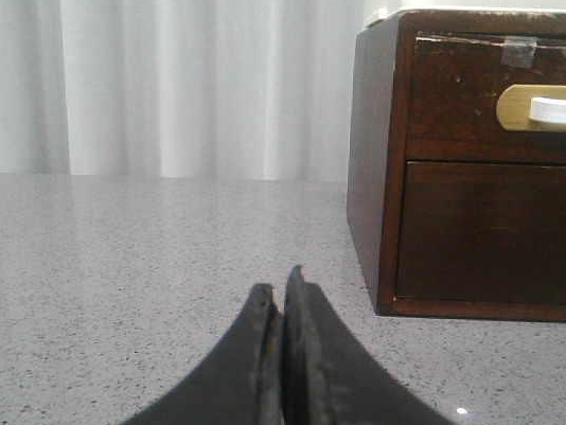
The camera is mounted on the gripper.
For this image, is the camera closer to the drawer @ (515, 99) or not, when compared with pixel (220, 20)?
yes
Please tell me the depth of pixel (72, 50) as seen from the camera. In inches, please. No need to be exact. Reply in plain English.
The distance from the camera to pixel (72, 50) is 30 inches.
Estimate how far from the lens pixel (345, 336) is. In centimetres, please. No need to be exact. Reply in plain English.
The camera is separated from pixel (345, 336) by 9 centimetres.
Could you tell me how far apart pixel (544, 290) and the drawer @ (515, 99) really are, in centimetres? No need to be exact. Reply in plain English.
Measured point to point, pixel (544, 290) and the drawer @ (515, 99) are 14 centimetres apart.
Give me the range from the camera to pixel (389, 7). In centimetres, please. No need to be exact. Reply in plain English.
Pixel (389, 7) sits 39 centimetres from the camera.
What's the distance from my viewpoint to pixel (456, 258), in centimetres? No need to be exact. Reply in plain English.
Pixel (456, 258) sits 37 centimetres from the camera.
